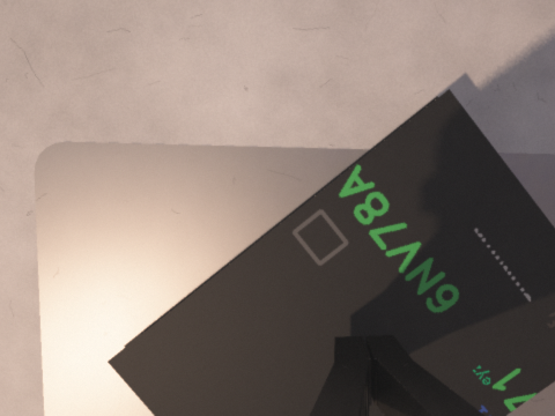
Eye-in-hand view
What is the distance between the camera and the book at (385, 268)?
6.4 inches

Is point (450, 155) or point (38, 222) the nearer one?
Point (450, 155)

Less than 4 inches between the lens and point (120, 148)? Answer yes or no.
No

Would you say point (547, 66) sits under 3.4 inches away from the camera? Answer yes or no.
No

Find the real distance, not the image one, between the book at (385, 268) and point (460, 30).
4.1 inches

